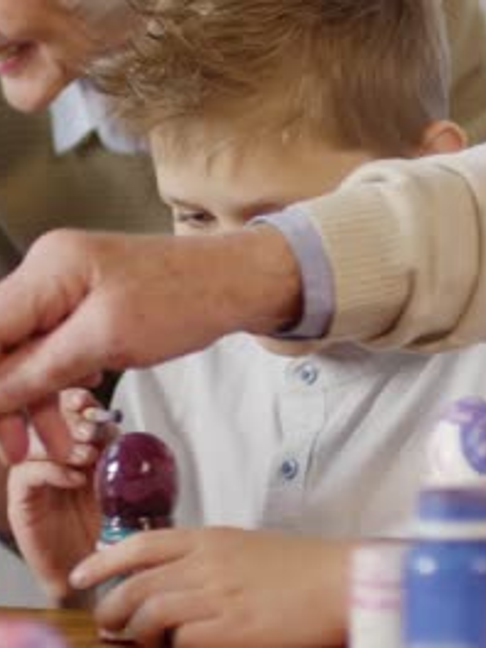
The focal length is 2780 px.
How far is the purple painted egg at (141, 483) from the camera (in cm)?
155.2
